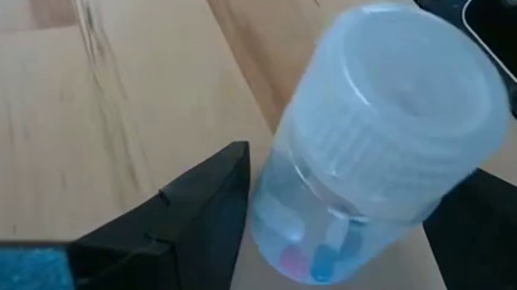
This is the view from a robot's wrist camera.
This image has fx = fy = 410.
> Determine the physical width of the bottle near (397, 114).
35 mm.
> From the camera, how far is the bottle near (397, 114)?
63 mm.
